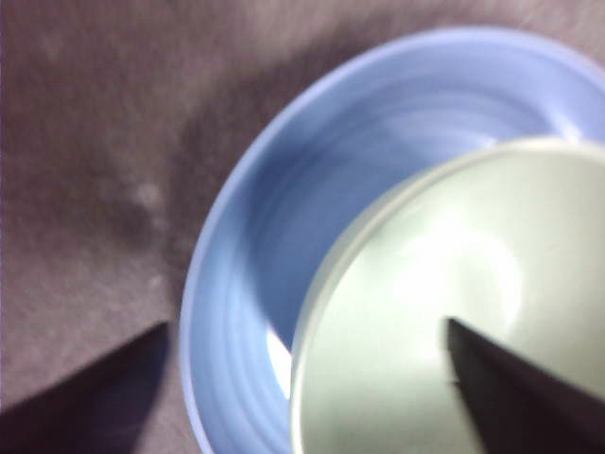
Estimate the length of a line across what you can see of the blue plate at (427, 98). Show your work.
True span: about 15.8 cm
Edge pixels: (183, 382), (534, 36)
Apparent span = sqrt((534 - 183)^2 + (382 - 36)^2) = 493 px
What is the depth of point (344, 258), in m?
0.106
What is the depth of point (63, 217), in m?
0.145
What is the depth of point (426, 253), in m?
0.173
